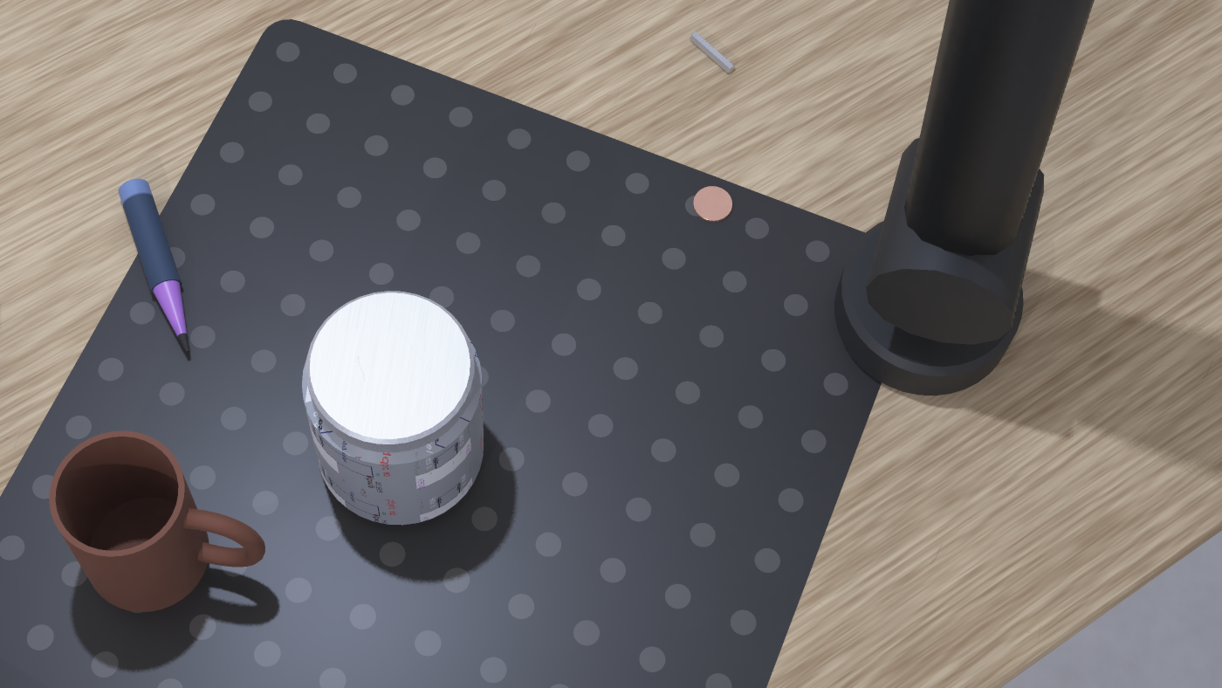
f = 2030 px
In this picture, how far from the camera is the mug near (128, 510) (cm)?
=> 107.7 cm.
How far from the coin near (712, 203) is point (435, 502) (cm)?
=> 24.7 cm.
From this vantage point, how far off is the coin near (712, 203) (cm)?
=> 117.2 cm.
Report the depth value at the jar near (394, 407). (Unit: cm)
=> 98.8 cm.
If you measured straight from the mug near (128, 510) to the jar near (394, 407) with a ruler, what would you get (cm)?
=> 18.4 cm.
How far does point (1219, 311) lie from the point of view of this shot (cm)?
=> 116.1 cm.
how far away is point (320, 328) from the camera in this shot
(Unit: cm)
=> 100.4 cm.
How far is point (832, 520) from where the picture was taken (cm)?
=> 109.8 cm.
